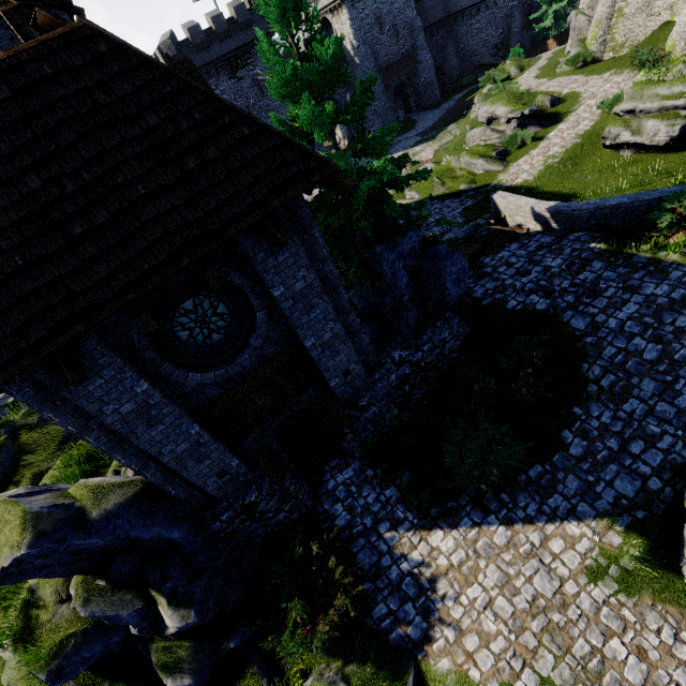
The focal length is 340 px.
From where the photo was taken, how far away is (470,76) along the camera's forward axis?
48.5 meters

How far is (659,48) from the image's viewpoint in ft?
68.2

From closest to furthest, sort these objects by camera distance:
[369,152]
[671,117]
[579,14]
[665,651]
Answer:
[665,651], [369,152], [671,117], [579,14]

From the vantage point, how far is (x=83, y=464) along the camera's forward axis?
38.1 feet

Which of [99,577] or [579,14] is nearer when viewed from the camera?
[99,577]

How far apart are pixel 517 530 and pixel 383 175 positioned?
30.7 feet

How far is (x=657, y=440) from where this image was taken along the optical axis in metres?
7.68

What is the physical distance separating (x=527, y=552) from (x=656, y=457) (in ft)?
11.6

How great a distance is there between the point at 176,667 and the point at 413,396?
8.24 metres

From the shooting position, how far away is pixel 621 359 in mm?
8594

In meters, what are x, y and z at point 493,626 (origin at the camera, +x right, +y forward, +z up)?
(3.13, 7.14, -5.90)

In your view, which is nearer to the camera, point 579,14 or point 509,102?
point 509,102

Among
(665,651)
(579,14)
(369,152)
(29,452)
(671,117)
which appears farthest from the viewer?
(579,14)

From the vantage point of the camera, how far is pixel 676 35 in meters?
19.8

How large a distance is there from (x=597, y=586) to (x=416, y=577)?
3.73 m

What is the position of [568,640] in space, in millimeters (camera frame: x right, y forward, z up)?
(4443, 6754, -5857)

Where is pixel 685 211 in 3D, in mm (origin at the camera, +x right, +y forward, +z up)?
(9524, 9539, 3652)

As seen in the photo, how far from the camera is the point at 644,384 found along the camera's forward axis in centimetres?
816

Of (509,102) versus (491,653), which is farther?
(509,102)

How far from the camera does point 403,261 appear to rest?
9125 millimetres

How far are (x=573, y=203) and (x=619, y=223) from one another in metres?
1.53

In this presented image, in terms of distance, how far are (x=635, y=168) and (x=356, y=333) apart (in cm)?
1653

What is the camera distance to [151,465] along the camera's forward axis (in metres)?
7.21
